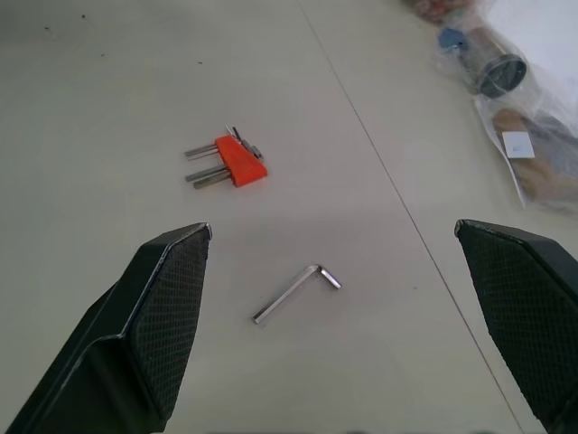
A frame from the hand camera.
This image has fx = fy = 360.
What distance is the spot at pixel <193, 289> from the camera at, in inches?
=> 3.5
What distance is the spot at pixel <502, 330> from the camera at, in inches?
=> 3.2
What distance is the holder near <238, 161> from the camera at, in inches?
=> 11.9
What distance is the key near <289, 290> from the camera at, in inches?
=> 10.4
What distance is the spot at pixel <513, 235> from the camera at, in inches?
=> 3.1
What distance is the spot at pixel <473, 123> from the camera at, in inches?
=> 18.7
